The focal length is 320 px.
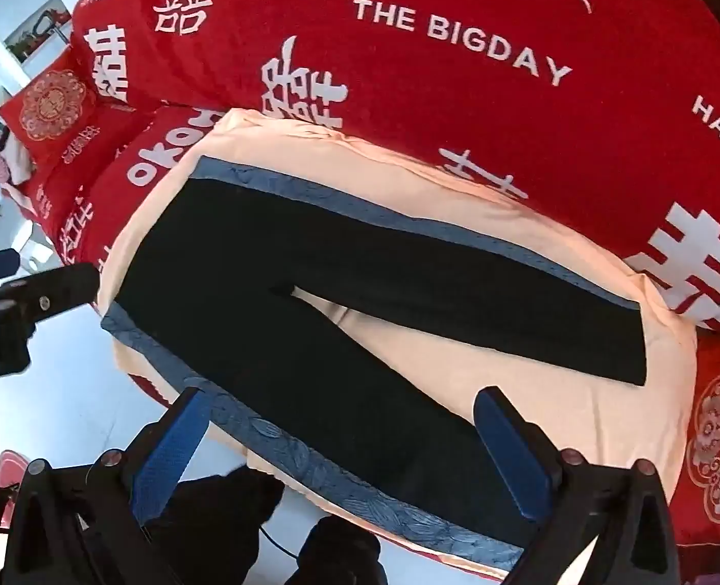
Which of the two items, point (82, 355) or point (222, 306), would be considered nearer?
point (222, 306)

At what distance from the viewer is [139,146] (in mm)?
564

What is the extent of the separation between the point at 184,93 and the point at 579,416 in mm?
1001

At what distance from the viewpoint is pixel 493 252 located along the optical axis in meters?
0.409

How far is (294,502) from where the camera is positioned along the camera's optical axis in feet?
2.405

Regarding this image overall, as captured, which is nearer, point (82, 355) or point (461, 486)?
point (461, 486)

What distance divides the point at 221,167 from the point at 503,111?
46.0 cm

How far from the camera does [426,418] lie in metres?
0.334

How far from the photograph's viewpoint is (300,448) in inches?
13.13

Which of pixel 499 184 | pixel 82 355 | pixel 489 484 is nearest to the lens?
pixel 489 484

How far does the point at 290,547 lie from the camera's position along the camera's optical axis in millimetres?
690

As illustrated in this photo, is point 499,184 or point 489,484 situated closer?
point 489,484

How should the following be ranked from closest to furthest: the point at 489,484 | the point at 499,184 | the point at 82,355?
the point at 489,484, the point at 499,184, the point at 82,355

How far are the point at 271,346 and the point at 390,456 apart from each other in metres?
0.195

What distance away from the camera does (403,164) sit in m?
0.489

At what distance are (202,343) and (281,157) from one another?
35.2 centimetres

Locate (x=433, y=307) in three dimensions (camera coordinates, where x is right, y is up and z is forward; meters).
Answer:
(0.089, -0.017, 0.374)

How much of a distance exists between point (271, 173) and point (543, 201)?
1.408 feet

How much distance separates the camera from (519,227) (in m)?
0.435

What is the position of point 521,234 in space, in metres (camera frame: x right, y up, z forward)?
(0.247, 0.089, 0.431)

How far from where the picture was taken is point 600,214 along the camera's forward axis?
352 mm

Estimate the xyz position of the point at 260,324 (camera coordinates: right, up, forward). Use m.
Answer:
(-0.126, -0.041, 0.385)

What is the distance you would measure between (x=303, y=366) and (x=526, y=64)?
484 millimetres
